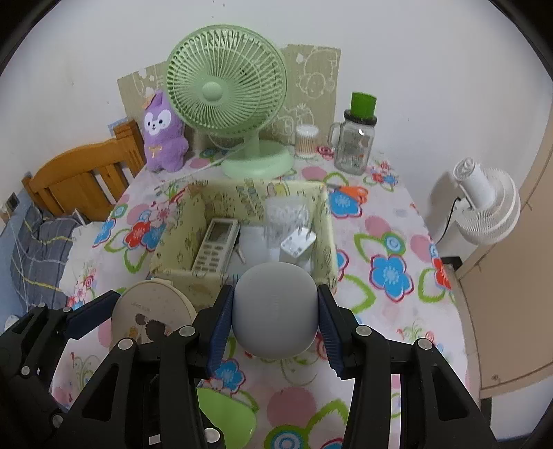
Prompt: How far does the white plug adapter at (297, 245) sit from the white remote control at (216, 244) (centimetres)?
Response: ~12.0 cm

Prompt: Is the white remote control at (216, 244) at less than 20 cm from the camera? Reply YES or NO.
Response: NO

Prompt: At what distance from the camera does the purple plush at (164, 133) appear (centimetres)?
Response: ~42.3 cm

Prompt: Is the cotton-swab tub at (306, 140) nearer the camera than the green desk fan at (226, 93), or is it the reverse?
Response: the green desk fan

Prompt: Compute the depth of the white plug adapter at (297, 245) in camera coordinates. Report lengths in centimetres.
Response: ~25.9 cm

Prompt: What's the depth of point (245, 87) in this frame (centimetres)?
Response: ~25.4 cm

